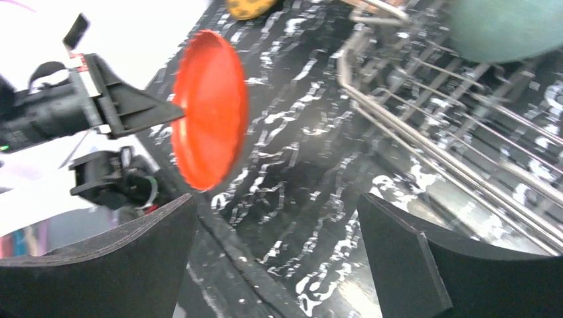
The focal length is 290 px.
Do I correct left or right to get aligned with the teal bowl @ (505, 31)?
right
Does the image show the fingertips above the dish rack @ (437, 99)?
No
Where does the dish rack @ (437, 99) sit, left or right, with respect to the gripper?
right
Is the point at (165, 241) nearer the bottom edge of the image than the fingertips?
Yes
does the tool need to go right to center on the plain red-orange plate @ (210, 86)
No
